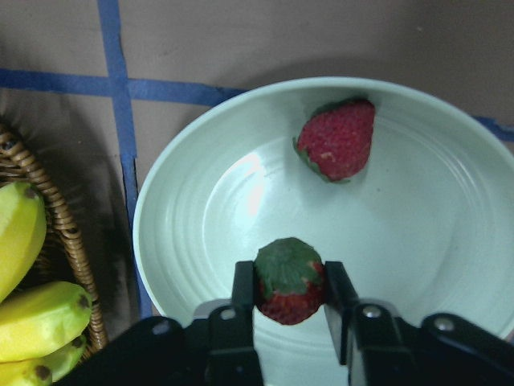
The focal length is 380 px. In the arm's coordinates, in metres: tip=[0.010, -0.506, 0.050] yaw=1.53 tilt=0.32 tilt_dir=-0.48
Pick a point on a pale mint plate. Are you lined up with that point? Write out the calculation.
Pale mint plate: pixel (418, 228)
Spot straight below the gripper: (290, 283)
Offset right in the picture ~ 0.061 m
Offset up in the picture ~ 0.001 m
Picture right, in the arm's axes = (cos(yaw), sin(yaw)) = (cos(1.53), sin(1.53)) = (0.041, 0.999)
Picture up, in the arm's axes = (-sin(yaw), cos(yaw)) = (-0.999, 0.041)
Move = offset right * picture right + offset up * picture up = 0.061 * (0.041, 0.999) + 0.001 * (-0.999, 0.041) = (0.002, 0.061) m
Goal = tip + move = (0.010, -0.506) + (0.002, 0.061) = (0.012, -0.445) m
Length of the move = sqrt(0.002**2 + 0.061**2) = 0.061 m
Lined up (within 0.02 m)? 0.061 >= 0.02, so no
